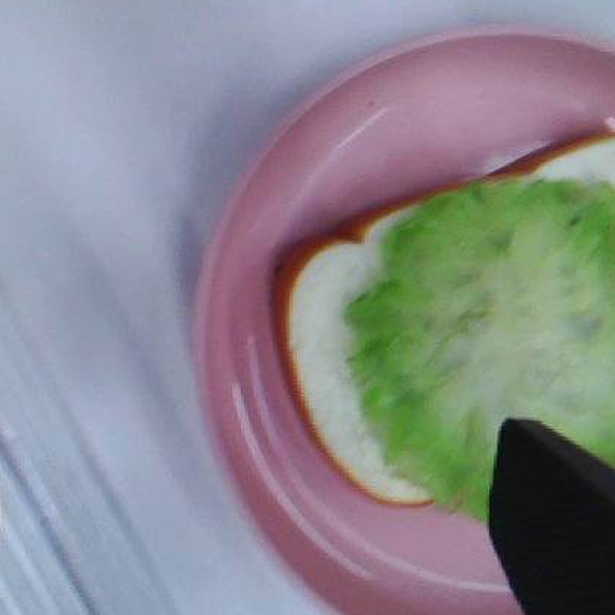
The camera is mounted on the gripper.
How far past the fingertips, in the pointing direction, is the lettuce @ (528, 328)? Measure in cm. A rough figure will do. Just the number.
11
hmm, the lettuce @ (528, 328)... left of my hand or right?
right
